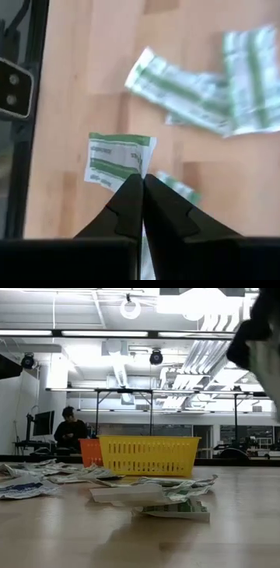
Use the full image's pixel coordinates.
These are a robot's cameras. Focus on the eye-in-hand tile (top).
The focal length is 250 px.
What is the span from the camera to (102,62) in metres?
0.23

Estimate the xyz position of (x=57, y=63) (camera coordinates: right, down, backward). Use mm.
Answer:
(-81, -74, -239)

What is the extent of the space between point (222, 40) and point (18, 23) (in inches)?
7.89

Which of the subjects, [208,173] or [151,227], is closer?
[151,227]

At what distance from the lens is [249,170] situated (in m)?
0.18

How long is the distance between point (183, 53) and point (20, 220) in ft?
0.67

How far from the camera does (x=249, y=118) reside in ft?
0.59

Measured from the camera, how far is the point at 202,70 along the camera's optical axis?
7.80 inches

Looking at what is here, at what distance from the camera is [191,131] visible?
0.20 meters

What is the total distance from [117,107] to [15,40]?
132 mm

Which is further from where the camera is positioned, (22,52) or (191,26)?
(22,52)

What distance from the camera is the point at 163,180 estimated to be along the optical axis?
19.4 centimetres

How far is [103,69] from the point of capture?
8.83 inches

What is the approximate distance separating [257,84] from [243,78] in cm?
1.0

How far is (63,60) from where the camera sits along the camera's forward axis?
0.24m

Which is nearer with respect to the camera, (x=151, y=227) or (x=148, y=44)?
(x=151, y=227)

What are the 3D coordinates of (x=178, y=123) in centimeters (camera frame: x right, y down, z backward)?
(2.9, -1.3, -19.8)
